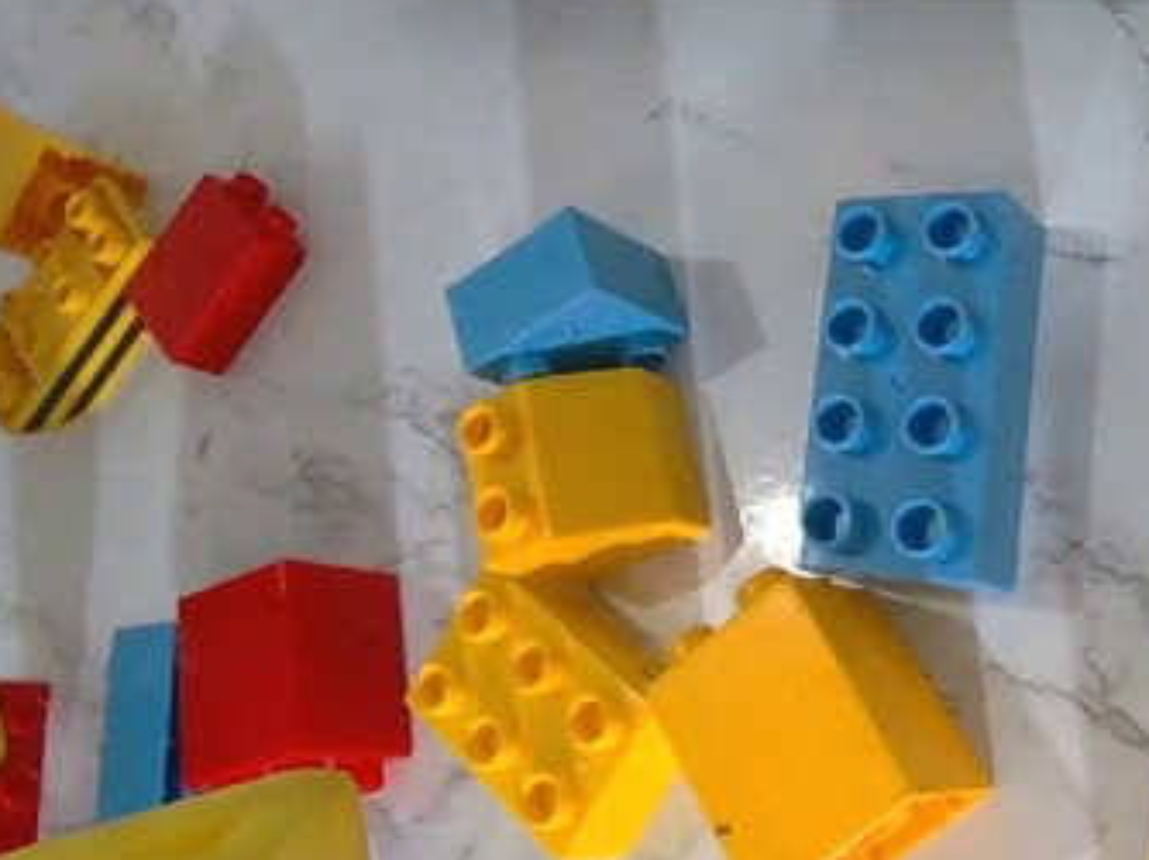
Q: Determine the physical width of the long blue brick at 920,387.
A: 3.5 centimeters
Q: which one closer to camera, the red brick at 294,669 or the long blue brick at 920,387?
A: the long blue brick
